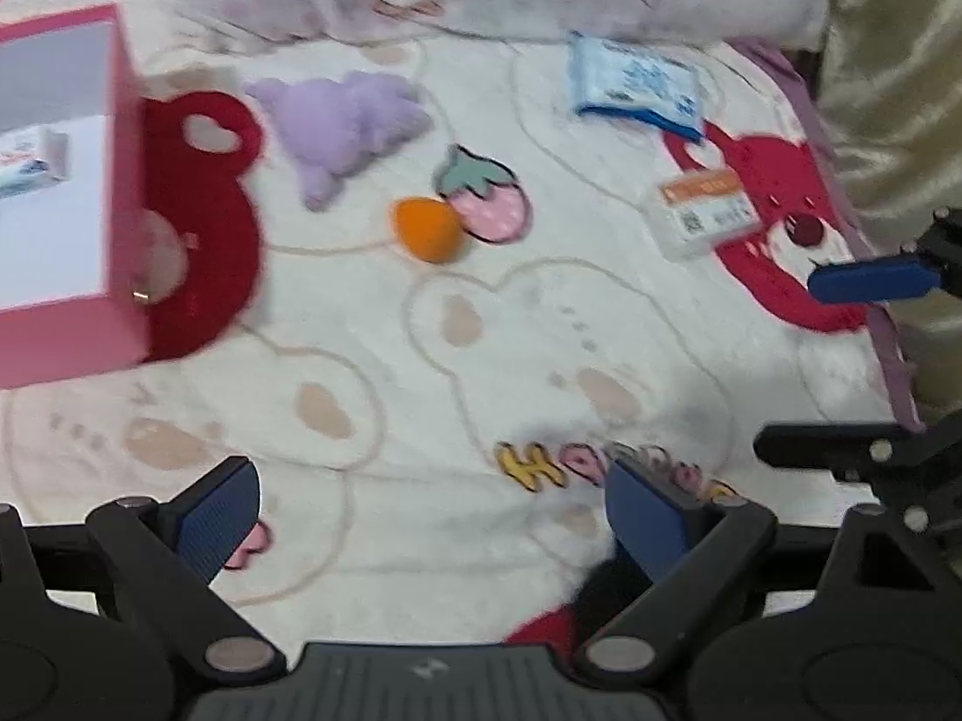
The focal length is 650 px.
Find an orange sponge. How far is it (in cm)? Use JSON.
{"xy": [430, 227], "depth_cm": 41.8}
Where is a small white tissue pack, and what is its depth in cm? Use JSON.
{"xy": [15, 162], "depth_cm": 37.6}
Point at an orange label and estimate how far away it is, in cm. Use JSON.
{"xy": [706, 210], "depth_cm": 46.5}
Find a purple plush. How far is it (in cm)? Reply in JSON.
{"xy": [345, 131], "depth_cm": 42.9}
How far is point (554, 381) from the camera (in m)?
0.420
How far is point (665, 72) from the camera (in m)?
0.521
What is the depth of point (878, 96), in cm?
76.1
